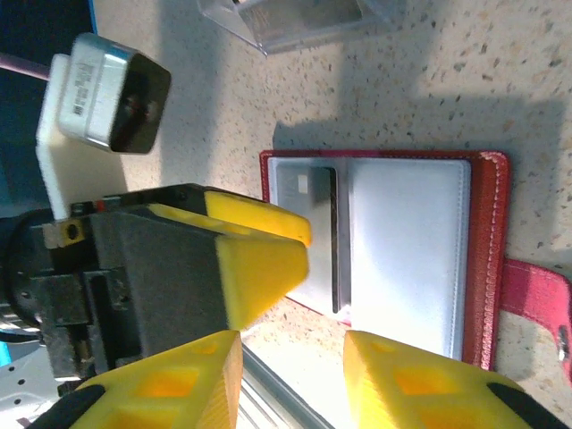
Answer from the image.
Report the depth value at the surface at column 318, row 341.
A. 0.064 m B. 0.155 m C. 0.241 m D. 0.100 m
C.

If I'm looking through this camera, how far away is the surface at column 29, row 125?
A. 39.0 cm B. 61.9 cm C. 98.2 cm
B.

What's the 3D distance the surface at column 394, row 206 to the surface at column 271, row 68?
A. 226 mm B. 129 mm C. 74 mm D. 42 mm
B.

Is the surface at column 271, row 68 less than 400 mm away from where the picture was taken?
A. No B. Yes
B.

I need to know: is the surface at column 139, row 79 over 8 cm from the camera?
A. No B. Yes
B.

